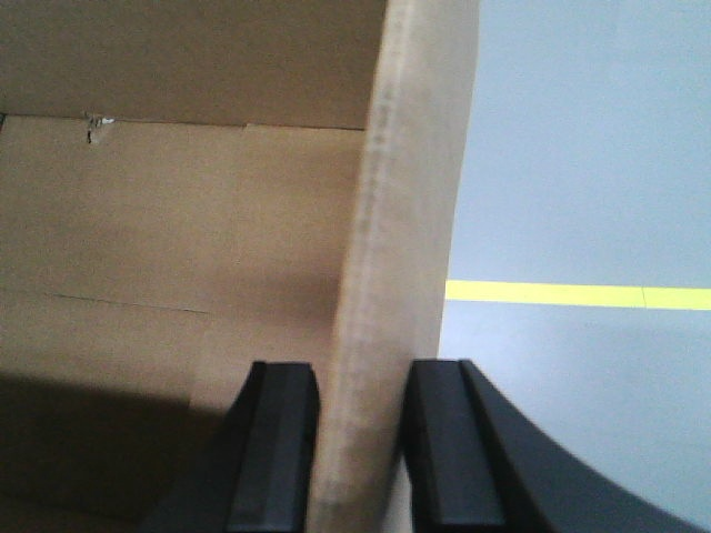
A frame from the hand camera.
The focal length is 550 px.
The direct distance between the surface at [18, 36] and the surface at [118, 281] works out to 0.152 m.
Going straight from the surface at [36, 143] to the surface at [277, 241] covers 0.190 m.
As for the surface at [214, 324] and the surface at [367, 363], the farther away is the surface at [214, 324].
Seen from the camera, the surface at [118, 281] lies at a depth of 0.363 m.
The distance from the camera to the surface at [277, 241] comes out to 0.347 m.
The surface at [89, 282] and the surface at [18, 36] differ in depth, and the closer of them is the surface at [18, 36].
